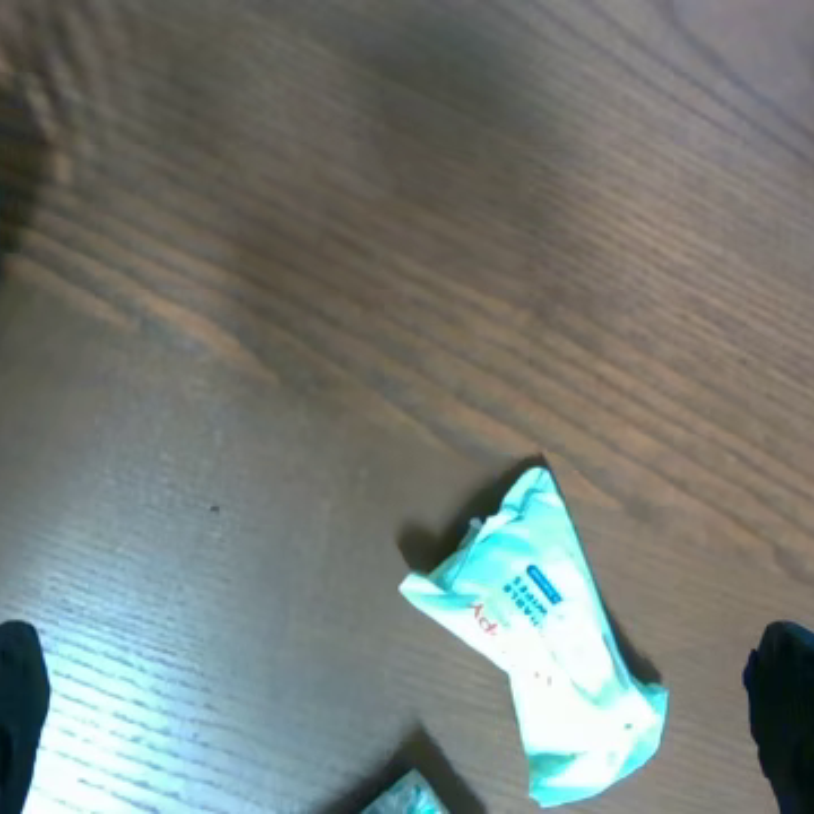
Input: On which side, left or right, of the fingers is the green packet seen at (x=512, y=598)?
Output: From what I can see, right.
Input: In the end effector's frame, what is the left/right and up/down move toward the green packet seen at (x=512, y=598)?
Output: You'd move 4.6 cm right and 11.4 cm down.
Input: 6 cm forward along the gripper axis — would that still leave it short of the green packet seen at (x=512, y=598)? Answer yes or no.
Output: yes
